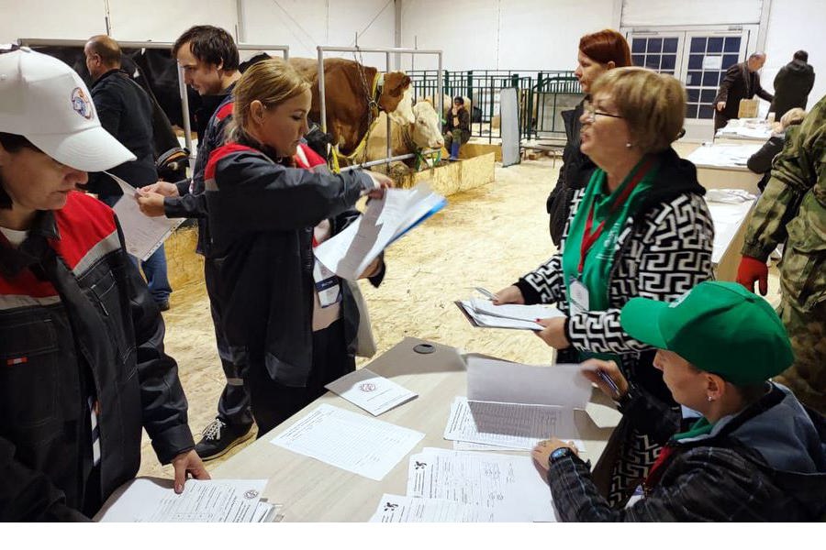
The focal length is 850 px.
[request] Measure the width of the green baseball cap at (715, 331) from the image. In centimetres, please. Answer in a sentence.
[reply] Side to side, the width of the green baseball cap at (715, 331) is about 15 centimeters.
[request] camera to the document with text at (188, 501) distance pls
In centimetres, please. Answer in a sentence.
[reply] Looking through the camera, the document with text at (188, 501) is about 147 centimeters away.
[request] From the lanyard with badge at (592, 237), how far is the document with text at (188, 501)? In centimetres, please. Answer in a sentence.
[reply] The vector from the lanyard with badge at (592, 237) to the document with text at (188, 501) has a length of 99 centimeters.
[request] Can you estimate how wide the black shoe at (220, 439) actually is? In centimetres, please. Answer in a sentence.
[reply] A grasp on the black shoe at (220, 439) requires a jaw opening of about 11 centimeters.
